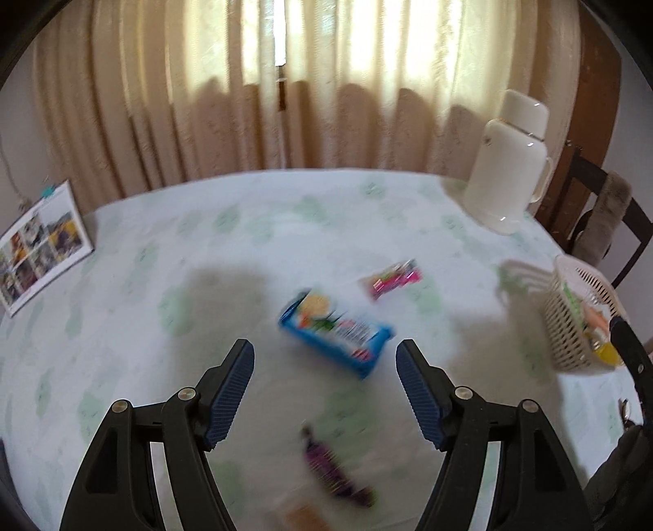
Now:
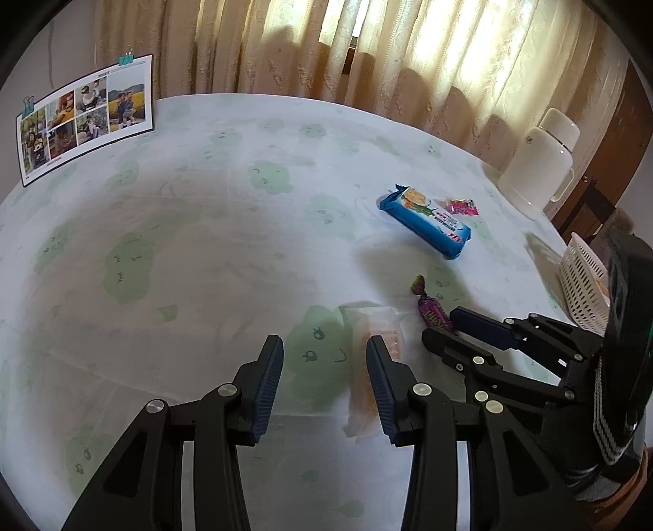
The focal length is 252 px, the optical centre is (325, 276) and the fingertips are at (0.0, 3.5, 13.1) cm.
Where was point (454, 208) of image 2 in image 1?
[382, 289]
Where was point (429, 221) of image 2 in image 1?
[327, 342]
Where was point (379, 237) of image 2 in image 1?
[274, 371]
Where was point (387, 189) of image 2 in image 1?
[291, 295]
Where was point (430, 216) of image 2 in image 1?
[331, 332]
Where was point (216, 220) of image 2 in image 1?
[137, 375]
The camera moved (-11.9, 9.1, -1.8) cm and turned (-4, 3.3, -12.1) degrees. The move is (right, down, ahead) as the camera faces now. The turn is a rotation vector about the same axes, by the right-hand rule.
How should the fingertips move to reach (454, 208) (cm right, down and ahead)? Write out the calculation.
Same point in image 1: (382, 289)
Lens distortion: too large to triangulate
Depth by eye ≈ 27.6 cm
Right of the camera ≈ 16.1 cm
Down from the camera ≈ -8.5 cm
From the fingertips = (right, down, depth) - fingertips = (16.1, -8.5, 27.6) - (0.0, 3.5, 13.1) = (16.1, -12.0, 14.5) cm
Between the fingers? no
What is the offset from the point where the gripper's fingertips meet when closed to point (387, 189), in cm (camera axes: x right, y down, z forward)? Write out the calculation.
Same point in image 1: (291, 295)
Lens distortion: small
Corrected for the turn = (291, 295) rotated by (4, -3.3, 12.1) degrees = (275, 268)
Disparity in x = 275 - 387 = -112 px
Pixels from centre = 275 - 325 = -50 px
Depth = (focal length · move right - pixels from centre · move ahead) / disparity = (252 · (-11.9) - (-50) · (-1.8)) / (-112) = (-2998.8 - 90) / (-112) = -3088.8 / (-112) = 27.6 cm
Right of the camera ≈ 7.3 cm
Down from the camera ≈ -10.2 cm
From the fingertips = (right, down, depth) - fingertips = (7.3, -10.2, 27.6) - (0.0, 3.5, 13.1) = (7.3, -13.7, 14.5) cm
Between the fingers? no
